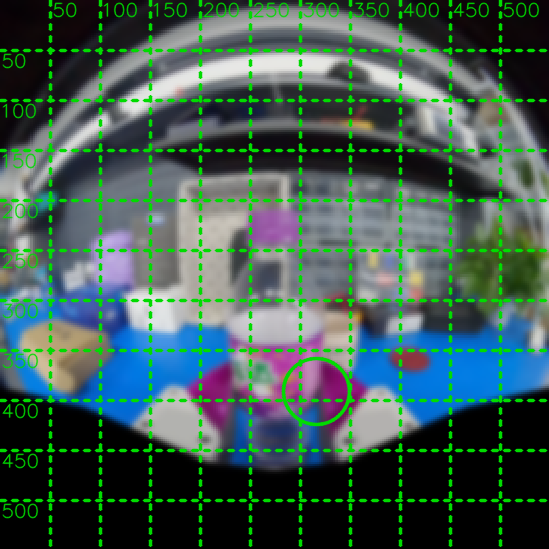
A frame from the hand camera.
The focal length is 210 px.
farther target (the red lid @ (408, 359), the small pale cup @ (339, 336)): The red lid.
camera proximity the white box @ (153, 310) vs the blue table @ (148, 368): The blue table.
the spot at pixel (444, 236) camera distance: 0.494 metres.
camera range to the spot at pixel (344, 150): 0.476 metres.
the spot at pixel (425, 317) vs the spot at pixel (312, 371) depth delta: 0.308 metres.
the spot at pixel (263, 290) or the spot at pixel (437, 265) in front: The spot at pixel (263, 290).
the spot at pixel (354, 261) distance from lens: 0.534 metres.
